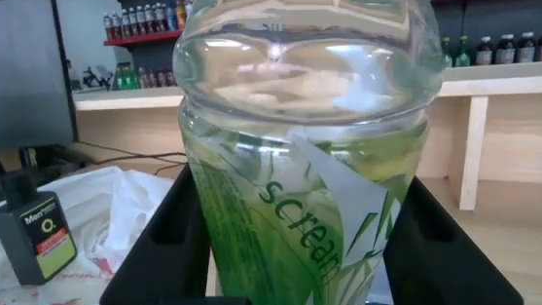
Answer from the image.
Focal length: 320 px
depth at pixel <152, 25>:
82.4 inches
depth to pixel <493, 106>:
18.3 inches
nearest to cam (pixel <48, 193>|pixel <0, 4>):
Pixel <48, 193>
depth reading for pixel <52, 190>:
17.2 inches
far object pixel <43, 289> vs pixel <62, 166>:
Pixel <62, 166>
